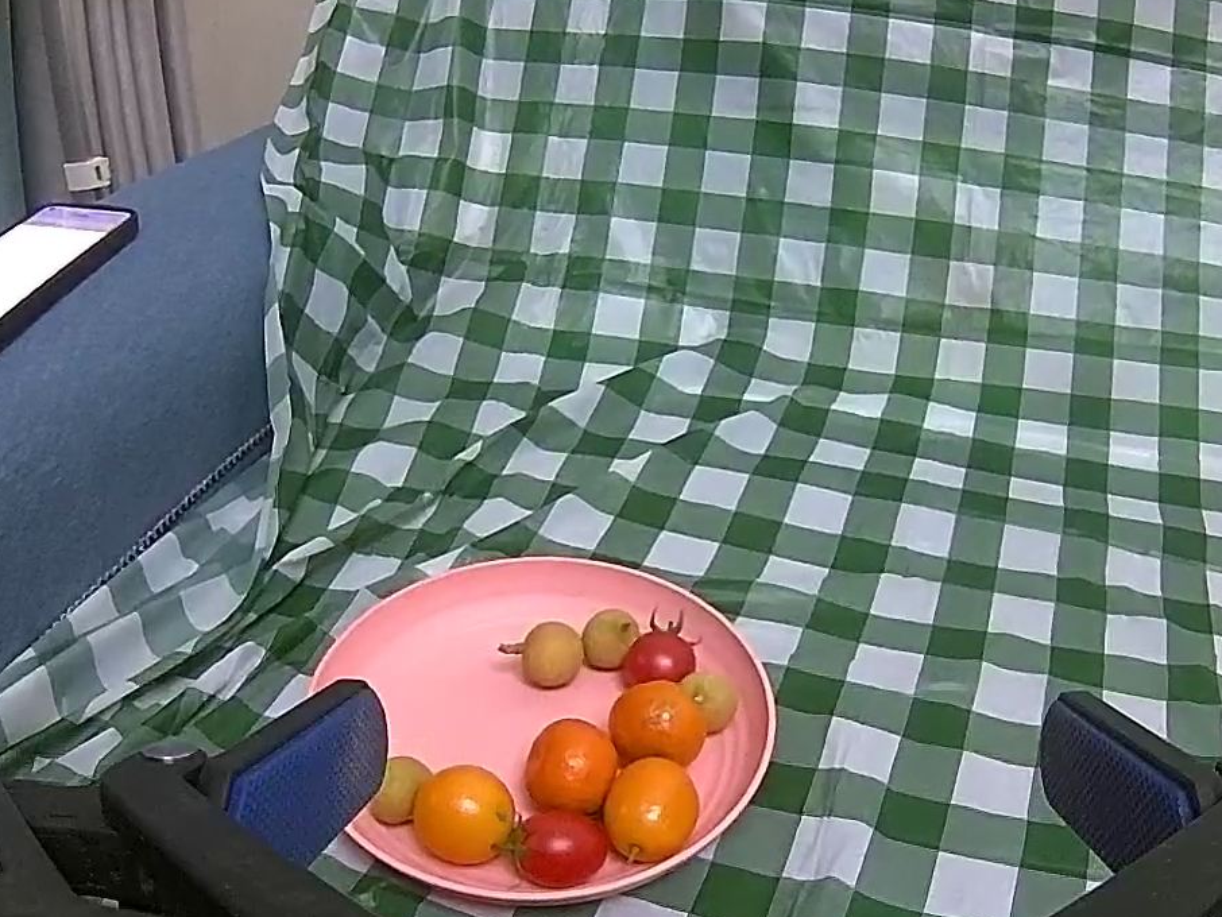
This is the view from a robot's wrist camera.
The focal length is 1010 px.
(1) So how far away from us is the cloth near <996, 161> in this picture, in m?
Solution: Around 0.69 meters.
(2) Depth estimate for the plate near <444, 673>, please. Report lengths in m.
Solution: Around 0.44 meters.
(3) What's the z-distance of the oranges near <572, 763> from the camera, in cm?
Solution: Around 37 centimeters.
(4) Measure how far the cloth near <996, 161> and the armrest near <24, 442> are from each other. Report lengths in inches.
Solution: Around 25 inches.
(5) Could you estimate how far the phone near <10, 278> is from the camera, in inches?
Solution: Around 17 inches.
